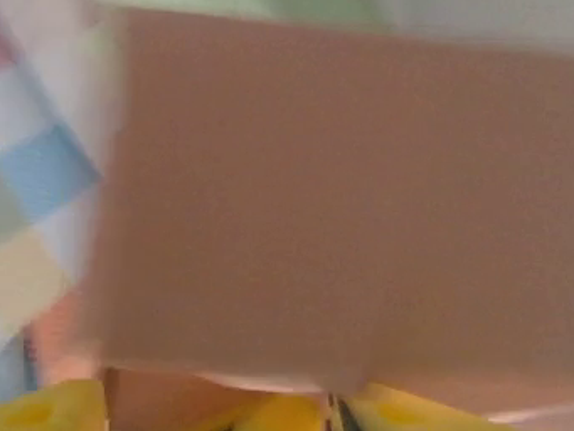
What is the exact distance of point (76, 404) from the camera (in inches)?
3.20

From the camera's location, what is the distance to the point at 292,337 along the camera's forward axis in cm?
10.1

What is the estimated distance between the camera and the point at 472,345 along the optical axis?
0.353 ft

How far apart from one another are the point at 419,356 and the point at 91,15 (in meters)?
0.483

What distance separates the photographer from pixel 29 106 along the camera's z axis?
0.735 meters

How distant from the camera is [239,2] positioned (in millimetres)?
336

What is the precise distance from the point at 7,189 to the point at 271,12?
19.71 inches

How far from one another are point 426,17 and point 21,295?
56.0cm

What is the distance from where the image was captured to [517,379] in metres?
0.112

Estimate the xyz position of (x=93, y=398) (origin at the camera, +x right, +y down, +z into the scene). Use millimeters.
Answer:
(-25, 24, 86)

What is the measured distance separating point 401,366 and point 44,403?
0.176 feet

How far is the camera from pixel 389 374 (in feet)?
0.346

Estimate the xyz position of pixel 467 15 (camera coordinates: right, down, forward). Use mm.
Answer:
(75, -83, 281)

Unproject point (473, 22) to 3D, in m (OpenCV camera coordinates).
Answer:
(0.077, -0.080, 0.281)

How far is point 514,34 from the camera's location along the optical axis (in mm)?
271

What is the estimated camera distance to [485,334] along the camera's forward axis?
10.7 centimetres
